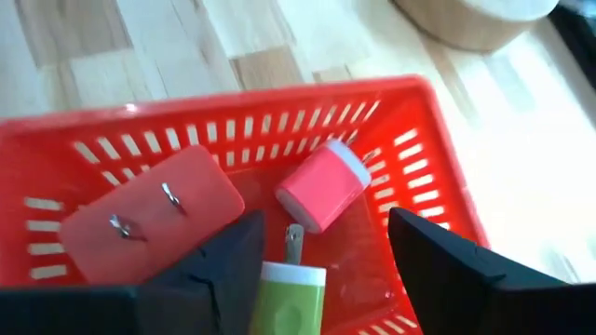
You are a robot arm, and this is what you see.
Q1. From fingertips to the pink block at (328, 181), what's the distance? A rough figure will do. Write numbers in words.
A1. Three centimetres.

